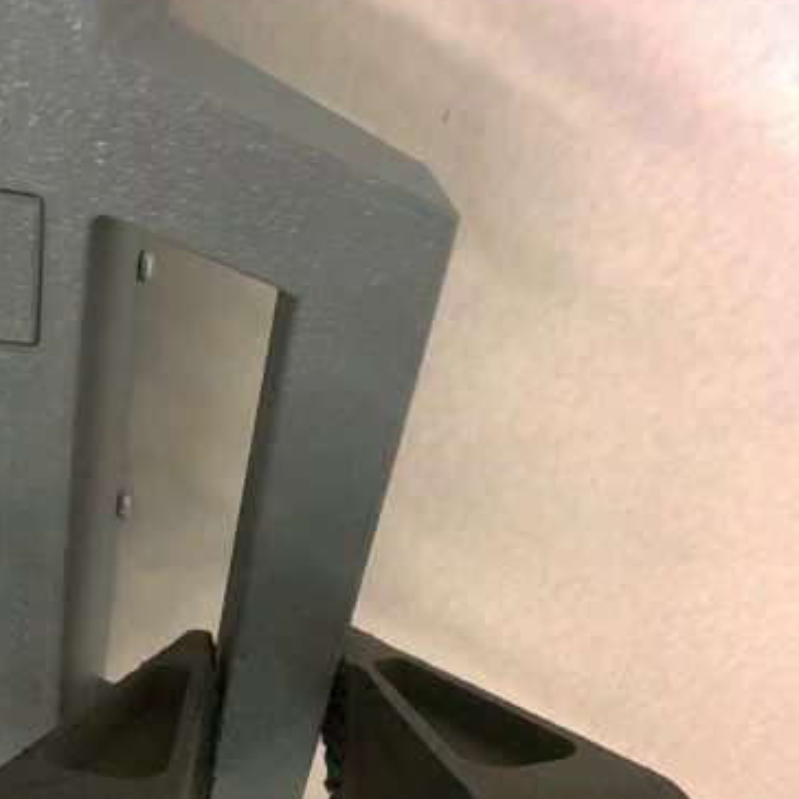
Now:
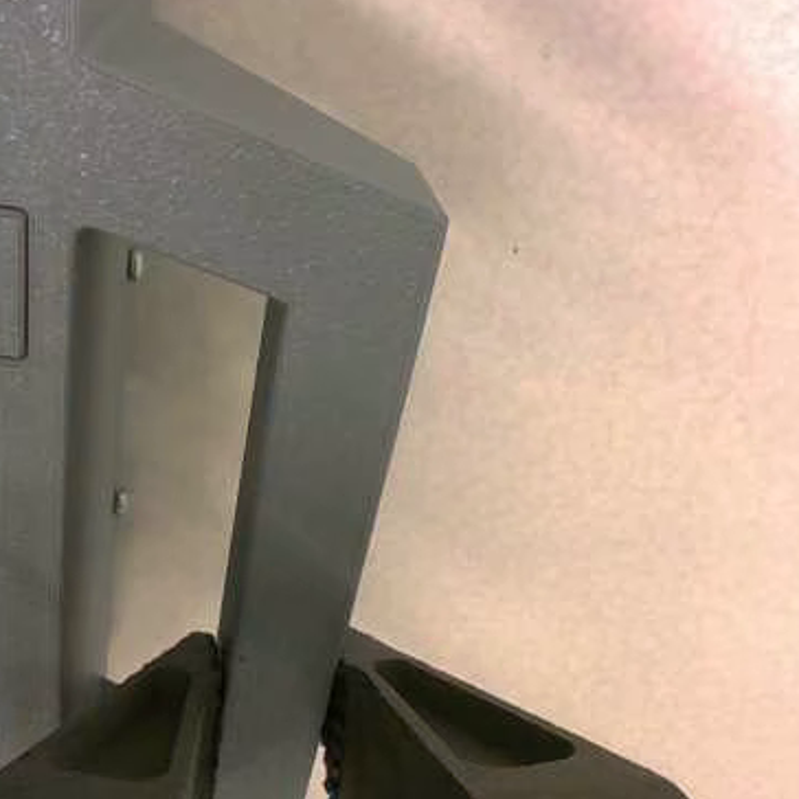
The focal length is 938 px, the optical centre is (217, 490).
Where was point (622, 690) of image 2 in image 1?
[597, 587]
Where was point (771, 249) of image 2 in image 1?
[692, 99]
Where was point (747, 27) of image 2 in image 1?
out of view
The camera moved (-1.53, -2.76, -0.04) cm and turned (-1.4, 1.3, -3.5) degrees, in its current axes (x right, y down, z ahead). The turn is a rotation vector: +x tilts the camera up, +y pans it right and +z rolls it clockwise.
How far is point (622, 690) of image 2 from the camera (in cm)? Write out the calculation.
In image 1: (597, 587)
Lens distortion: small
Corrected for the turn = (597, 587) rotated by (1.4, -1.3, 3.5) degrees = (566, 585)
Parallax in y = 585 - 690 = -105 px
Pixels from centre = 585 - 490 = 95 px
Depth = (focal length * move down - pixels from centre * move ahead) / parallax = (938 * (-2.76) - 95 * (-0.04)) / (-105) = (-2588.88 - (-3.8)) / (-105) = -2585.08 / (-105) = 24.6 cm
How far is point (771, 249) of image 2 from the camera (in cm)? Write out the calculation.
In image 1: (692, 99)
Lens distortion: small
Corrected for the turn = (692, 99) rotated by (1.4, -1.3, 3.5) degrees = (694, 106)
Parallax in y = 106 - 249 = -143 px
Pixels from centre = 106 - 490 = -384 px
Depth = (focal length * move down - pixels from centre * move ahead) / parallax = (938 * (-2.76) - (-384) * (-0.04)) / (-143) = (-2588.88 - 15.36) / (-143) = -2604.24 / (-143) = 18.2 cm
